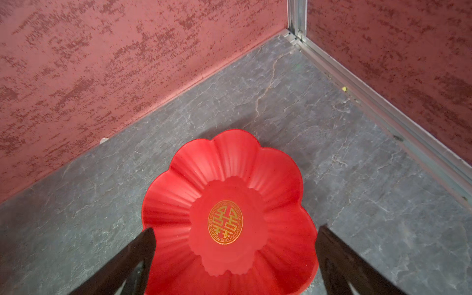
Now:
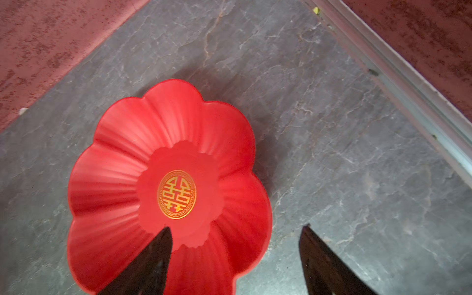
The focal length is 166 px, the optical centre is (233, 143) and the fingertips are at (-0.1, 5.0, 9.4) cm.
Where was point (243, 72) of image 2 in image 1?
[286, 128]
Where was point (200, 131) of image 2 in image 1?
[251, 170]
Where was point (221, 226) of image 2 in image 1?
[266, 255]
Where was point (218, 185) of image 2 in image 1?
[263, 218]
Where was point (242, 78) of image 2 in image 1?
[286, 132]
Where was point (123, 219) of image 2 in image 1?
[176, 238]
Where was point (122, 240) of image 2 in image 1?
[172, 257]
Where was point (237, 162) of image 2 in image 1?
[284, 198]
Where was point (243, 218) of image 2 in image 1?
[288, 249]
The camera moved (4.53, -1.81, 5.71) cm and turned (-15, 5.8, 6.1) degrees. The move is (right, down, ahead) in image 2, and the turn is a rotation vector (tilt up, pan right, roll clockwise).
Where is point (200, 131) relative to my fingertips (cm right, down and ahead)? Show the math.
In image 1: (251, 170)
Lens distortion: small
Corrected for the turn = (251, 170) rotated by (15, -5.8, -6.1) degrees = (234, 125)
Parallax in x = 234 − 200 = 34 px
Pixels from centre = 234 − 233 = 1 px
Depth = (focal length × move right − pixels from centre × move ahead) / parallax = (166 × 4.53 − 1 × 5.71) / 34 = (751.98 − 5.71) / 34 = 746.27 / 34 = 21.9 cm
Right of the camera ≈ -4.3 cm
Down from the camera ≈ -1.4 cm
Offset = (right, down, depth) − fingertips = (-4.3, -1.4, 21.9) − (-0.1, 5.0, 9.4) = (-4.2, -6.4, 12.5) cm
Would closing now pinch that exact spot? no
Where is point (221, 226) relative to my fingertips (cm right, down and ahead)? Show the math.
In image 1: (266, 255)
Lens distortion: small
Corrected for the turn = (266, 255) rotated by (15, -5.8, -6.1) degrees = (254, 196)
Parallax in x = 254 − 221 = 33 px
Pixels from centre = 254 − 233 = 21 px
Depth = (focal length × move right − pixels from centre × move ahead) / parallax = (166 × 4.53 − 21 × 5.71) / 33 = (751.98 − 119.91) / 33 = 632.07 / 33 = 19.2 cm
Right of the camera ≈ -1.3 cm
Down from the camera ≈ 9.0 cm
Offset = (right, down, depth) − fingertips = (-1.3, 9.0, 19.2) − (-0.1, 5.0, 9.4) = (-1.2, 4.0, 9.8) cm
Would closing now pinch that exact spot? no
